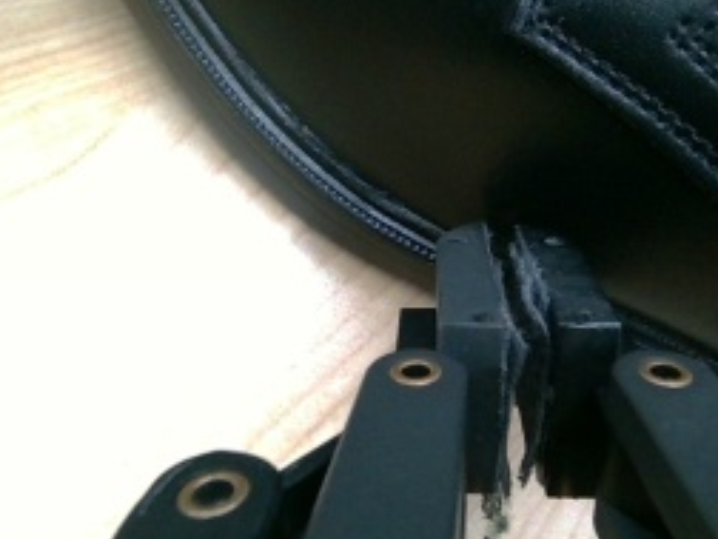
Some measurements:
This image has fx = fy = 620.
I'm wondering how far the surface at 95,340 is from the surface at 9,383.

13 mm

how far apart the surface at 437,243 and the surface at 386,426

38 mm

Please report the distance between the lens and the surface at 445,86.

95 mm

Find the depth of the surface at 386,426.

63 mm

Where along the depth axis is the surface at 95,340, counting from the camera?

108 mm

